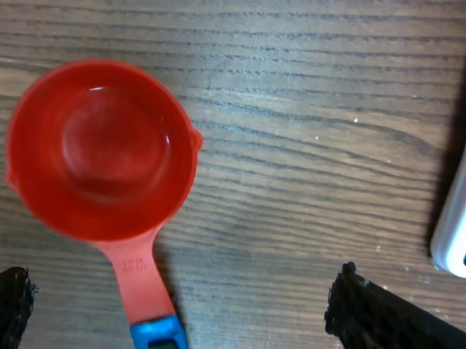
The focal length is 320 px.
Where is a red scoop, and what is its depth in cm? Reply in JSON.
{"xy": [103, 150], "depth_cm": 13.5}
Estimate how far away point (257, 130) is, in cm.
14.0
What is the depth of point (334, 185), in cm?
14.7
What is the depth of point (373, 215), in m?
0.15
